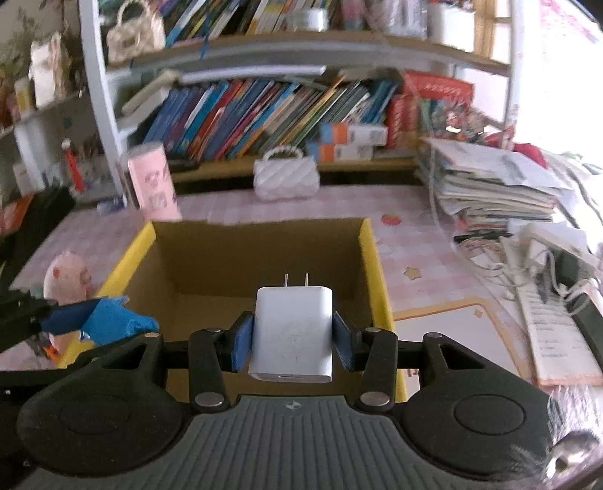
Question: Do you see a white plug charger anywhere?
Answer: yep

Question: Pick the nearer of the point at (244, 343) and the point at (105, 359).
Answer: The closer one is the point at (105, 359).

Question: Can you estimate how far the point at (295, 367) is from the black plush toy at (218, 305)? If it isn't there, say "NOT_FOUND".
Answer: NOT_FOUND

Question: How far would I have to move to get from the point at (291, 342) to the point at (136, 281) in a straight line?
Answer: Looks like 8.5 inches.

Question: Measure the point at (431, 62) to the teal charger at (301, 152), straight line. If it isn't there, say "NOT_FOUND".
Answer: NOT_FOUND

